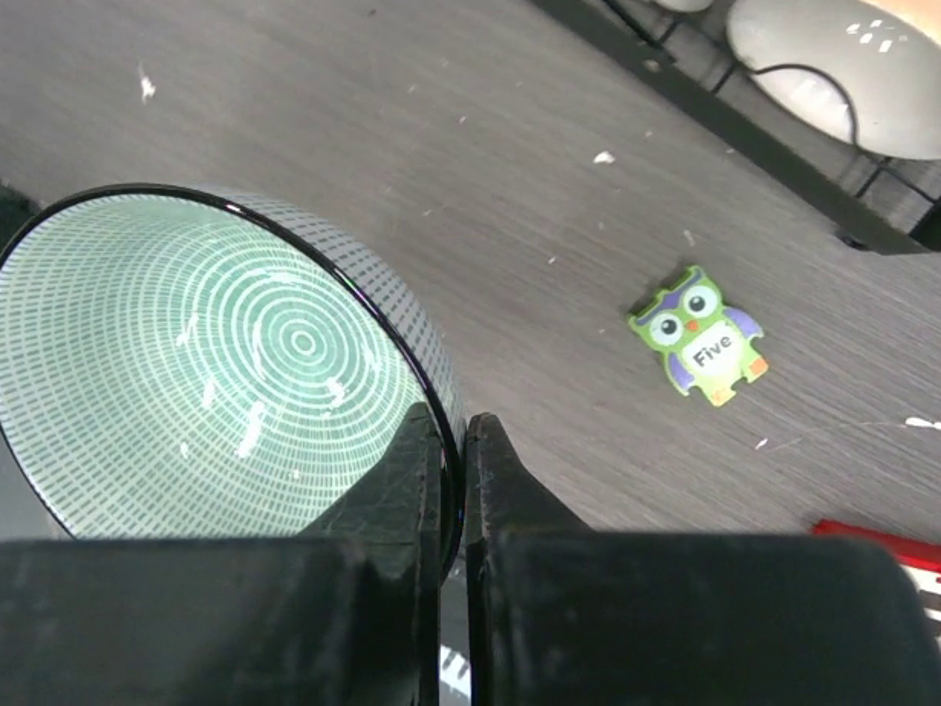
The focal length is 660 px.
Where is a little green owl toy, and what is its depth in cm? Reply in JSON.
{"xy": [687, 326], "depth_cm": 35.6}
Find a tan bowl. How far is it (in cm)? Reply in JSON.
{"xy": [914, 35], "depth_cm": 23.9}
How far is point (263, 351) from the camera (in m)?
0.173
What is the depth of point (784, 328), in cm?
36.7
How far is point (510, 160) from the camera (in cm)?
37.6
